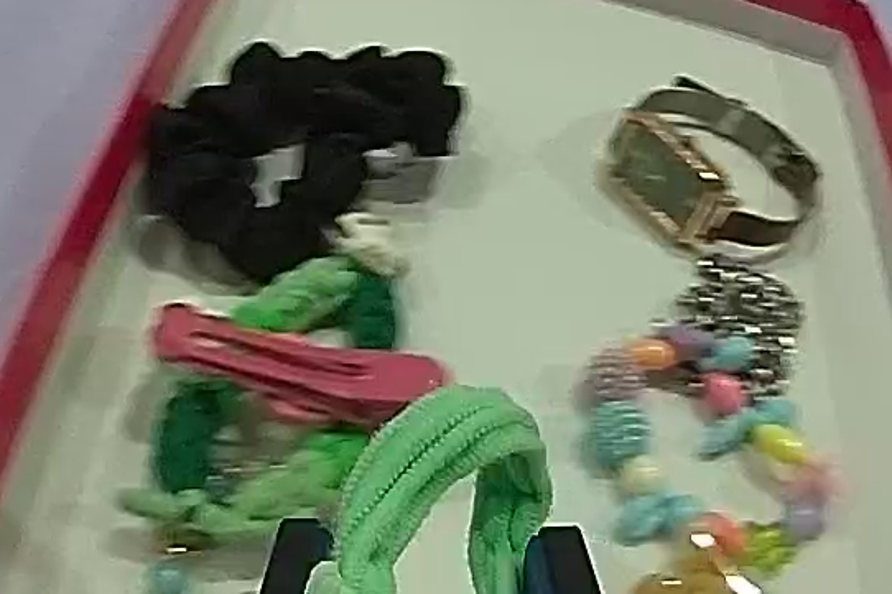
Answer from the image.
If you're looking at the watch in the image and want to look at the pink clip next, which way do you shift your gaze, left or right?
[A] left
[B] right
[A]
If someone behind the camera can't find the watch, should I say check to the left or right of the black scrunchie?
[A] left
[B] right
[B]
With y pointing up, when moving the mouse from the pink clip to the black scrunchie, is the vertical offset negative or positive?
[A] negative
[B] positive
[B]
